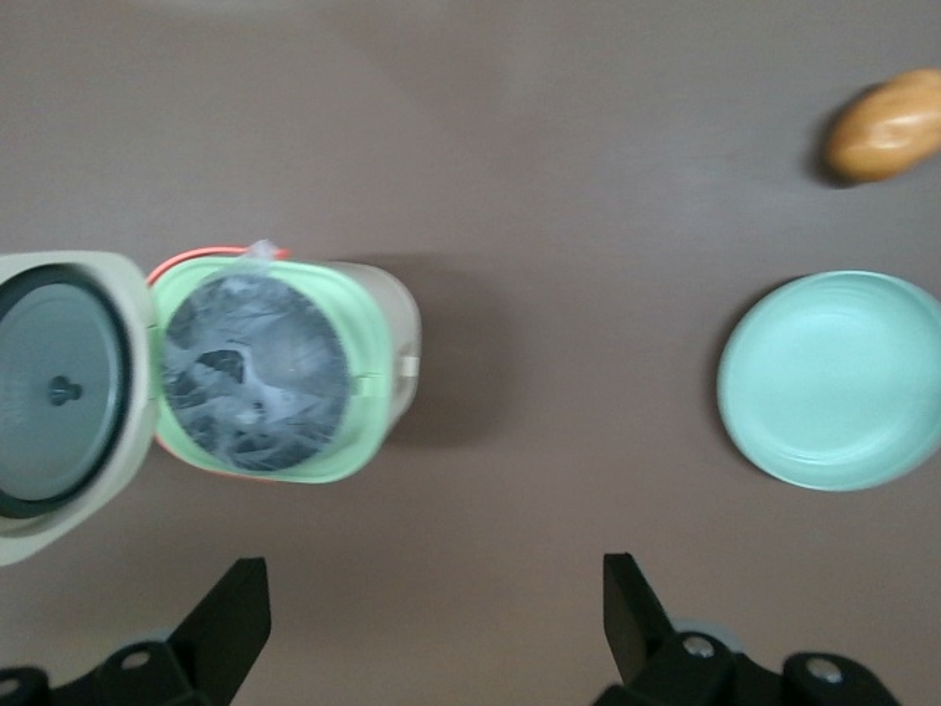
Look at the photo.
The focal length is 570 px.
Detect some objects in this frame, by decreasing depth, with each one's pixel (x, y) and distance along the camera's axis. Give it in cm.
1. turquoise plate: [831, 381], 50.9 cm
2. brown potato: [894, 127], 42.9 cm
3. green white trash bin: [37, 397], 30.5 cm

